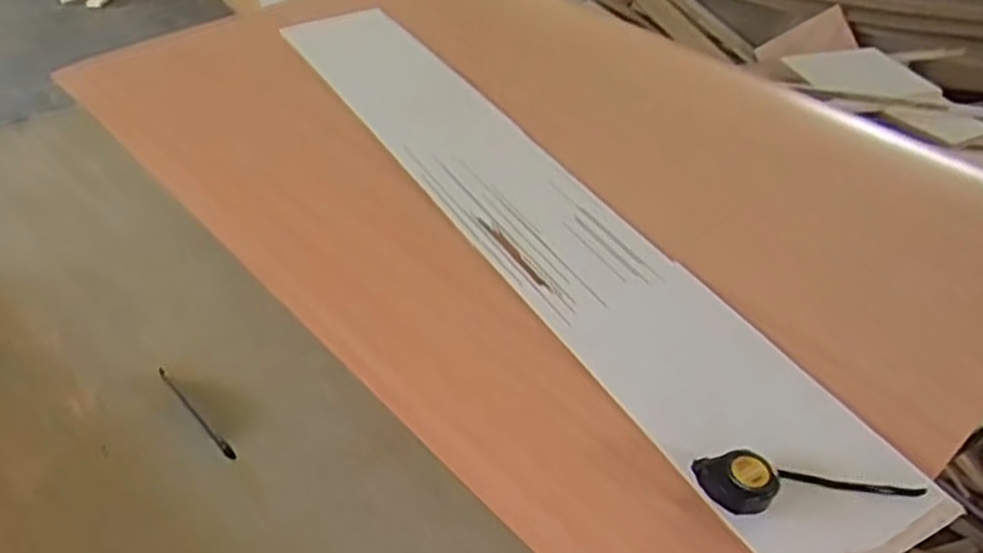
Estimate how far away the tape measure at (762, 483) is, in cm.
76.1
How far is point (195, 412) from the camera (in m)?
0.827
